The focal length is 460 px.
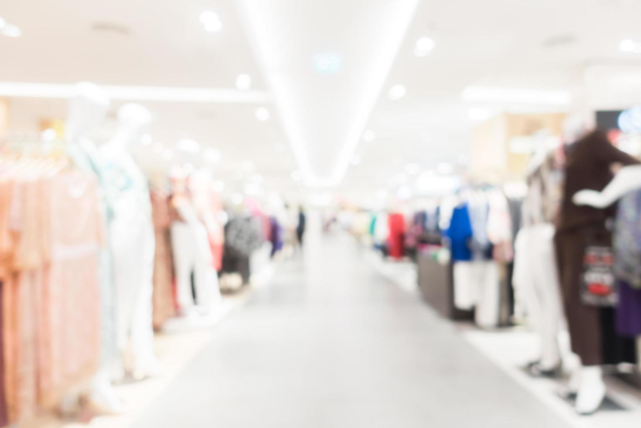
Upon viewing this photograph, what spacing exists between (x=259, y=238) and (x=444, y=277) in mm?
3464

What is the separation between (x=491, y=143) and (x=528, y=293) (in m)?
3.20

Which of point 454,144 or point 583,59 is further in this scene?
point 454,144

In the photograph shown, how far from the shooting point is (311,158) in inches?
583

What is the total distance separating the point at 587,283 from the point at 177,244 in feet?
10.5

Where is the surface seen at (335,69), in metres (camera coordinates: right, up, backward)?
(0.20, 1.83, -5.83)

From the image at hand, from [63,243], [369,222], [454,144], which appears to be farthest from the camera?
[369,222]

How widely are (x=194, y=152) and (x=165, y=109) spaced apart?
3122mm

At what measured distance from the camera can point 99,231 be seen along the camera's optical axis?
2260mm

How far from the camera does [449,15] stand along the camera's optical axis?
3564mm

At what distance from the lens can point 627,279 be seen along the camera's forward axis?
2.15 m

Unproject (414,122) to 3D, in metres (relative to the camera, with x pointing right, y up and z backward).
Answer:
(1.62, 1.59, -8.01)

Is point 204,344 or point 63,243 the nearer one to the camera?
point 63,243

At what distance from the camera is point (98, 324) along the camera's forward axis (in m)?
2.27

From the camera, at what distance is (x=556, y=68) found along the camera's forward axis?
515cm

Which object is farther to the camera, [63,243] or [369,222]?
[369,222]

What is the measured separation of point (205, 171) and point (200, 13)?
1393 mm

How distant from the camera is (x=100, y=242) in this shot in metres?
2.27

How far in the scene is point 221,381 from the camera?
2.87m

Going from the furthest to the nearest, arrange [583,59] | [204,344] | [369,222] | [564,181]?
1. [369,222]
2. [583,59]
3. [204,344]
4. [564,181]

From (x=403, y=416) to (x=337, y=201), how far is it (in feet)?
97.5

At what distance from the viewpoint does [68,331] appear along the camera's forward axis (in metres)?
2.08

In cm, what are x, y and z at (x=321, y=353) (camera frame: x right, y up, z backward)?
(1, -104, -345)
